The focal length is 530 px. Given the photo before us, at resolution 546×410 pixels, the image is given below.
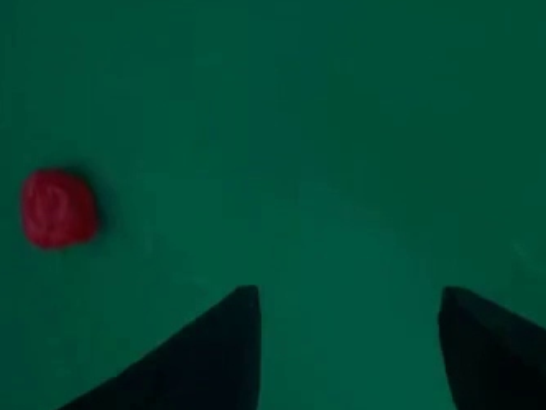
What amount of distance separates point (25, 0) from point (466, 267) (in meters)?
0.231

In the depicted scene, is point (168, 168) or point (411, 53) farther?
point (168, 168)

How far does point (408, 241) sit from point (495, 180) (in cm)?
4.6

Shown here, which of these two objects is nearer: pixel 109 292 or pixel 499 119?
pixel 499 119

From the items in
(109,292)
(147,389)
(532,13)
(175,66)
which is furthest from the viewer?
(109,292)

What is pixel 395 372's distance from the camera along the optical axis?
0.817ft

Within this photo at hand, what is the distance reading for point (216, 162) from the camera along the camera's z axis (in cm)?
24.5

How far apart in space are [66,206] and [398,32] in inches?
6.26

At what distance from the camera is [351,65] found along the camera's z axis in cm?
22.7

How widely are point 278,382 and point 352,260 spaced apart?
7.2 cm

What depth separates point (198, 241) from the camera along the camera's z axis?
0.831 ft

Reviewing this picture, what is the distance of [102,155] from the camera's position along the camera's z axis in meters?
0.253

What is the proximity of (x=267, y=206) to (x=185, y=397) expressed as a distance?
18.4 centimetres

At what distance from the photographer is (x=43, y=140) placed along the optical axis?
25.7 cm

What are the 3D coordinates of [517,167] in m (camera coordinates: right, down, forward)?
(0.105, -0.016, 0.223)

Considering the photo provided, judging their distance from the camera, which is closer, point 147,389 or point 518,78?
point 147,389

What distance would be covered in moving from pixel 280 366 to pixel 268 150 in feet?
0.342

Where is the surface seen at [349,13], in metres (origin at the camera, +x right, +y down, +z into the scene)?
(0.032, -0.080, 0.224)

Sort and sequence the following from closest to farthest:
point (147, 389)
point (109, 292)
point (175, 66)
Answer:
point (147, 389)
point (175, 66)
point (109, 292)

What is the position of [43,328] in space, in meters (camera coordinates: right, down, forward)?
(-0.116, 0.063, 0.275)

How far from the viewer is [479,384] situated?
8.5cm

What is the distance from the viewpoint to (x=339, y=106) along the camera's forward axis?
0.231 m

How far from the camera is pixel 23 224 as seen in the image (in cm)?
23.6
